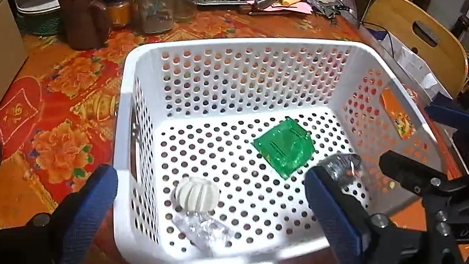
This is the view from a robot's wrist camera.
With a horizontal ruler's zero at the left edge of the photo, which has the smaller reading, the white ribbed soft ball at [197, 194] or the green packet at [284, 145]?
The white ribbed soft ball.
Which side of the frame, left or right, is free of the brown mug at [83, 14]?
Right.
To move the view from the brown mug at [83, 14] over to the green packet at [284, 145], should the frame pan right or left?
Right.
Is `depth(the white ribbed soft ball at [197, 194]) - depth(the brown mug at [83, 14])` positive or negative?
Negative.
